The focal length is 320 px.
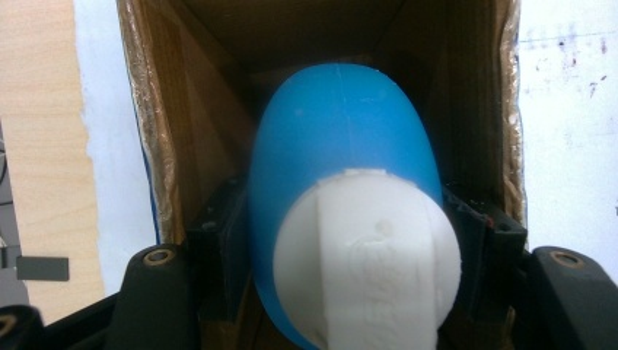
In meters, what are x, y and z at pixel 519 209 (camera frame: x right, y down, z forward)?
(0.047, 0.008, 0.069)

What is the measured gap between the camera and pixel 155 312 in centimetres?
5.4

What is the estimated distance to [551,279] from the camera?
60 mm

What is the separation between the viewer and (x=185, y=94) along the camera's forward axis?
4.08 inches

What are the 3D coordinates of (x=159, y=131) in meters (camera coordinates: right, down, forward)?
(-0.040, -0.012, 0.085)

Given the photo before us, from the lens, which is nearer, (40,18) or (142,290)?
(142,290)

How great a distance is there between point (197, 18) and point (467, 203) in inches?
4.56

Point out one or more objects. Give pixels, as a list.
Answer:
- blue bottle (343,159)

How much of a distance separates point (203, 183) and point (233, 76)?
3.93 inches

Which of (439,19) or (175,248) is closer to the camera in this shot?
(175,248)

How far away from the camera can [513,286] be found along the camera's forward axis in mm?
71

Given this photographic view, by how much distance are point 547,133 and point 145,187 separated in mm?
318

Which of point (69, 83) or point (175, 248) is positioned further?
point (69, 83)

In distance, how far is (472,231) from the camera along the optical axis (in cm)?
7.3

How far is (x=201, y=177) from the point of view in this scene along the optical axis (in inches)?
3.52

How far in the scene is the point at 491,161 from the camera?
8.7 centimetres

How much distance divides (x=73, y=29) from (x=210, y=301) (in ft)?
0.912

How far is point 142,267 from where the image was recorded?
6.4 centimetres
